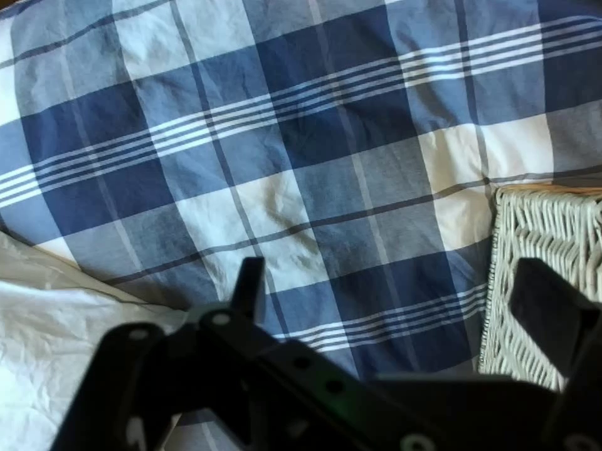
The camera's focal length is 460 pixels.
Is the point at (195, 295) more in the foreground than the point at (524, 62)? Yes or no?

No

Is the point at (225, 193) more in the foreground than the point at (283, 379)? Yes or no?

No

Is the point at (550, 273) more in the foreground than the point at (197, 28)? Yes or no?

Yes

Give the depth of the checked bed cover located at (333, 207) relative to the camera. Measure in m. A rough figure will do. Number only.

0.57

